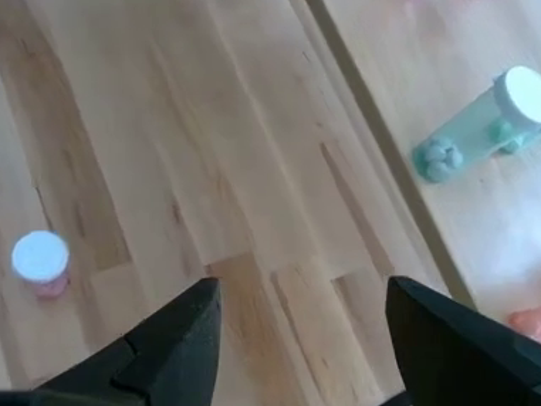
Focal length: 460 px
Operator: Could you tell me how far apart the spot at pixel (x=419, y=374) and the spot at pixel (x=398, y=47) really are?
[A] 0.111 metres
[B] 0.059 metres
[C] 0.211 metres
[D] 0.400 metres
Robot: [C] 0.211 metres
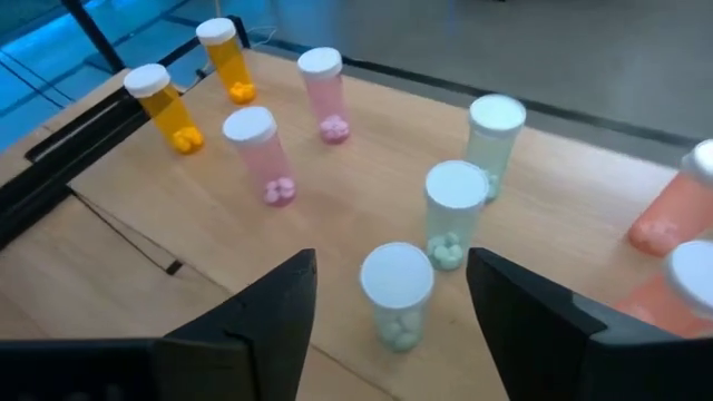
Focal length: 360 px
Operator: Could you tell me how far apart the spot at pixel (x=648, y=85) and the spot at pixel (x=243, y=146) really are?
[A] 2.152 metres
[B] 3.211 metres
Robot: [A] 2.152 metres
